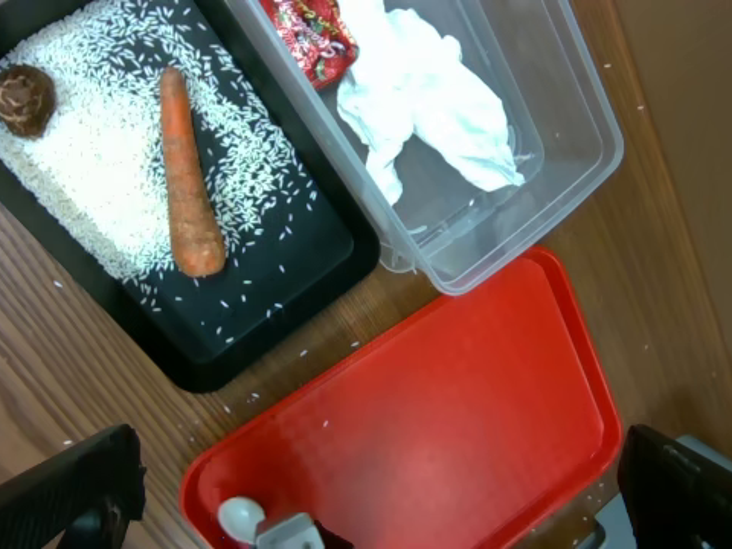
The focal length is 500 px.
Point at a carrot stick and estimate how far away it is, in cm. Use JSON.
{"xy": [197, 253], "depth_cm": 34.3}
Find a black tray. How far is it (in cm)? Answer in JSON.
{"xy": [202, 363], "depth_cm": 39.6}
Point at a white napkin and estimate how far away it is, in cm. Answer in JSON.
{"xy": [410, 92], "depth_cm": 37.5}
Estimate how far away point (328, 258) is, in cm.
41.5
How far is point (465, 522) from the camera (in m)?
0.525
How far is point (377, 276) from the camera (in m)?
0.436
